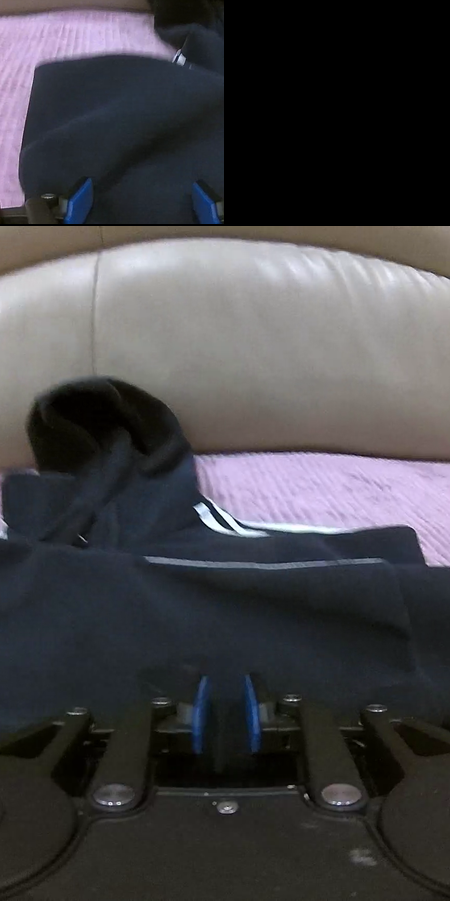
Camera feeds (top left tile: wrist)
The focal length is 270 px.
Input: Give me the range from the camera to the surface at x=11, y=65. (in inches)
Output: Its depth is about 13.1 in.
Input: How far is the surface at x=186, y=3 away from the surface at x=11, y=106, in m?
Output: Close to 0.259 m.
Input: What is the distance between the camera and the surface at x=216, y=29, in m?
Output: 0.358 m.
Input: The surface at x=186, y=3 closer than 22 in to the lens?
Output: yes
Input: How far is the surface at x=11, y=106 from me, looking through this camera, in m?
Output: It's about 0.271 m away.
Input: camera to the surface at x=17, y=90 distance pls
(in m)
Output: 0.294 m or so.
